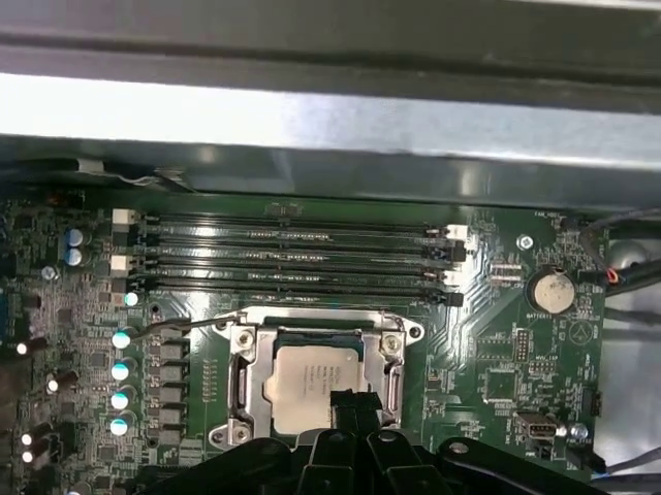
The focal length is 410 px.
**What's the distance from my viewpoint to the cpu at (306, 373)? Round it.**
About 19 centimeters.

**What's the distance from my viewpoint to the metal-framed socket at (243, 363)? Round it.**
About 20 centimeters.

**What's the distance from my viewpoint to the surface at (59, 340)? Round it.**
About 20 centimeters.

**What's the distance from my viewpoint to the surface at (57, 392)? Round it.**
About 20 centimeters.

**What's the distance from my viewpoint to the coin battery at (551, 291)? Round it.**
About 20 centimeters.

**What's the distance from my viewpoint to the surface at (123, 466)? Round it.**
About 20 centimeters.

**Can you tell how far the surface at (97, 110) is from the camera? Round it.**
About 5 centimeters.

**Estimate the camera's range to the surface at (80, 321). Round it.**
About 20 centimeters.

